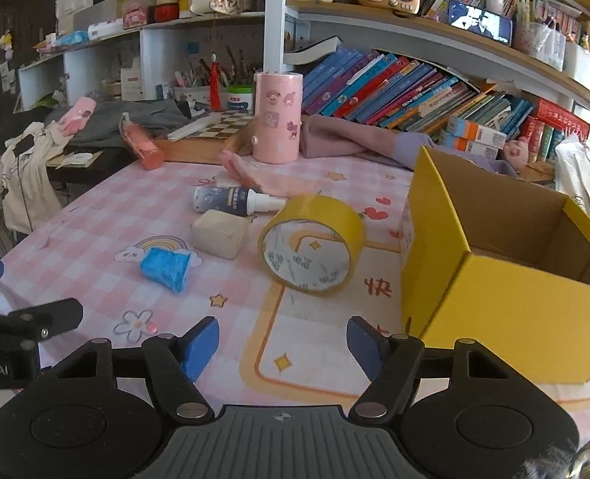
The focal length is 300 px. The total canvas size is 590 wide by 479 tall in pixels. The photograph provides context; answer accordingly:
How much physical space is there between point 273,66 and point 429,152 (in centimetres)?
43.6

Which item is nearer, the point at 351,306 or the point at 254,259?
the point at 351,306

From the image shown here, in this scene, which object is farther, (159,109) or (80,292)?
(159,109)

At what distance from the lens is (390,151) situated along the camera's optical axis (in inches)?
21.99

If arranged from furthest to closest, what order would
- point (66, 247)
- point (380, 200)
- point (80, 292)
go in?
point (380, 200)
point (66, 247)
point (80, 292)

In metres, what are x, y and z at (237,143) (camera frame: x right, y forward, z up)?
(-0.106, 0.547, 0.181)

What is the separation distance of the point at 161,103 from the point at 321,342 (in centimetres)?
64.5

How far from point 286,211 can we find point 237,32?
0.85 meters

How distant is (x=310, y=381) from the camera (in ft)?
0.67

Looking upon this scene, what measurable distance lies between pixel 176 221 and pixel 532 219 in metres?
0.47

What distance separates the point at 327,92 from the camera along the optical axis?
0.67 meters

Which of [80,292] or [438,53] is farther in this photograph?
[438,53]

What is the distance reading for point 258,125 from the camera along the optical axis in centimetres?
50.1

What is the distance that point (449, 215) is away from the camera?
18.9 cm

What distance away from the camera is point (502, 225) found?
1.094 feet

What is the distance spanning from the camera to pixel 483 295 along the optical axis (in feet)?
0.52

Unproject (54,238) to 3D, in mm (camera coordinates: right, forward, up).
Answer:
(-317, 311, 4)

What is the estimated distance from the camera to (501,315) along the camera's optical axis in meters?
0.16

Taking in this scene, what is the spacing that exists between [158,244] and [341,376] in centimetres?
23.9

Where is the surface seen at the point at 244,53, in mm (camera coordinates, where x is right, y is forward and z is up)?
(-149, 803, 573)

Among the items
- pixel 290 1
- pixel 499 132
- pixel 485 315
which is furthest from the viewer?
pixel 499 132

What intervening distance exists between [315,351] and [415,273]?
0.354 ft

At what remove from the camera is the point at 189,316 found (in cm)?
24.3
